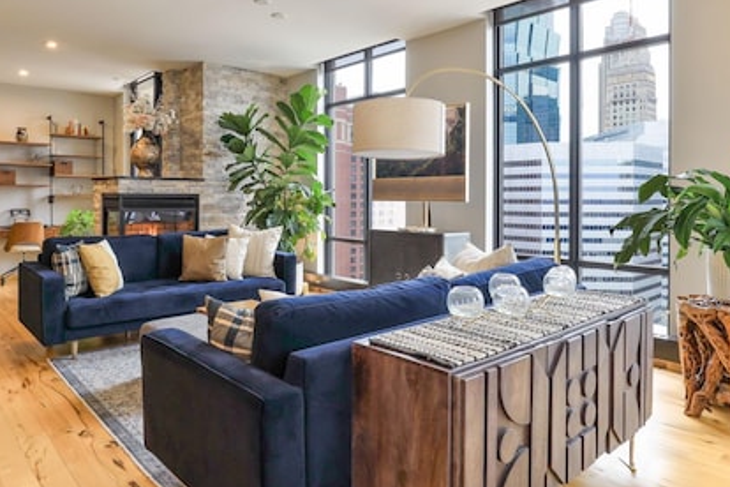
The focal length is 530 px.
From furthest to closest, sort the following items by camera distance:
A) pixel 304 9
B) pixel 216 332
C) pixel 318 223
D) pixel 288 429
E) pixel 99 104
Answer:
pixel 99 104 → pixel 318 223 → pixel 304 9 → pixel 216 332 → pixel 288 429

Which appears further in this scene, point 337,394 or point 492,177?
point 492,177

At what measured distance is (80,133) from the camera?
775 cm

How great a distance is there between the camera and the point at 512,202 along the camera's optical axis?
5.10 metres

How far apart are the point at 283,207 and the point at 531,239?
2675 millimetres

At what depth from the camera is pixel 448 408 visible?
1.55 metres

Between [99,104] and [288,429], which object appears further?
[99,104]

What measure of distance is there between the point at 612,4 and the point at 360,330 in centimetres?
375

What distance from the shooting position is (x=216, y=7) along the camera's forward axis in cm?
439

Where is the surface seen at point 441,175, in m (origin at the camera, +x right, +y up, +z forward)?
(0.72, 0.67, 5.16)

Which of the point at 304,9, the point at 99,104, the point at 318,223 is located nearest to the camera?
the point at 304,9

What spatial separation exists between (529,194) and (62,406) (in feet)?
13.2

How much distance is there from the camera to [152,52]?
5.77m

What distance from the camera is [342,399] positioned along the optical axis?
1799mm

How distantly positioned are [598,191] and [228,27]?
365 centimetres

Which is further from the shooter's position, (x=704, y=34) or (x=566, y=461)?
(x=704, y=34)

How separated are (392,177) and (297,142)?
131cm

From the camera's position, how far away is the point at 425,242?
497cm

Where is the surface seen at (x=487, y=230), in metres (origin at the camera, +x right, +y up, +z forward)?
(1.13, 0.14, 5.14)

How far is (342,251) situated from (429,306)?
4.68 meters

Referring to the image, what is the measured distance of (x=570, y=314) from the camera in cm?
222

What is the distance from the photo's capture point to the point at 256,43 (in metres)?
5.52

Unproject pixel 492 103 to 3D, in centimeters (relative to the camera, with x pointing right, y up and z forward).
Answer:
(120, 134, 507)
